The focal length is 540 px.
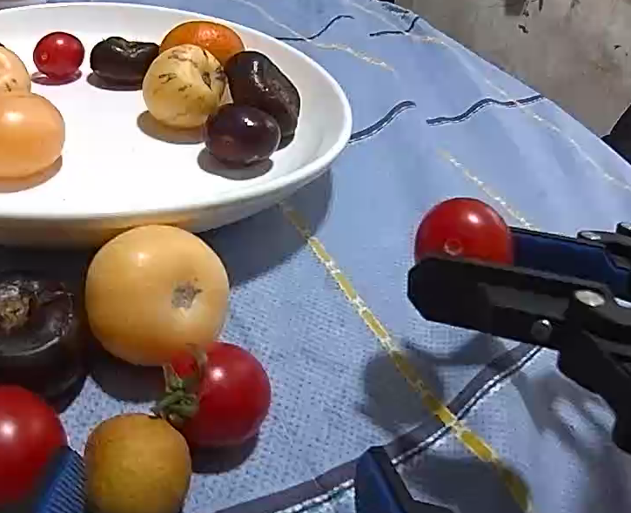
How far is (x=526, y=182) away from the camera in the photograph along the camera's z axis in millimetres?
336

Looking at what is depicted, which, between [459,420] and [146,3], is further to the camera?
[146,3]

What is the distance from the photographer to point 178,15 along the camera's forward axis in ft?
1.070

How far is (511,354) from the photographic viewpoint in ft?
0.667

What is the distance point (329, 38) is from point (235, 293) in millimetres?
334

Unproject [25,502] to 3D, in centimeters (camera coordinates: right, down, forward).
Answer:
(-5.2, 4.5, 8.0)

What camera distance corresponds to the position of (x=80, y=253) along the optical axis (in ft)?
0.577

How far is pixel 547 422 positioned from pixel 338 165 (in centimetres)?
16.6

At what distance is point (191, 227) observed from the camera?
0.167 m

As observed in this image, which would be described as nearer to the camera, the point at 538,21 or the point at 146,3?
the point at 146,3

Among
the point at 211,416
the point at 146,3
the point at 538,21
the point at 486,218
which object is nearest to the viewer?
the point at 211,416

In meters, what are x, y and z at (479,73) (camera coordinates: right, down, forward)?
(0.161, -0.175, 0.476)

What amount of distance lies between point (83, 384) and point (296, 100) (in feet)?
0.581

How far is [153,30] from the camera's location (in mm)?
323

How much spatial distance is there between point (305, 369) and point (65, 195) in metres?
0.114

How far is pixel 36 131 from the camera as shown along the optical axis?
0.184 meters

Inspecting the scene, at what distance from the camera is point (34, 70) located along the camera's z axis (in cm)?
27.3

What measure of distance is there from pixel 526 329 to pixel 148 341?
0.316ft

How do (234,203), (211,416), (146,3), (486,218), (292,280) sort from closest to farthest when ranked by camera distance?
(211,416) → (486,218) → (234,203) → (292,280) → (146,3)

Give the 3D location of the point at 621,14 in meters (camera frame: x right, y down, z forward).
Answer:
(0.873, -0.685, 1.202)

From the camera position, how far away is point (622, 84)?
1252 mm

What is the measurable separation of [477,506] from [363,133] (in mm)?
228

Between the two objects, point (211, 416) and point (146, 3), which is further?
point (146, 3)
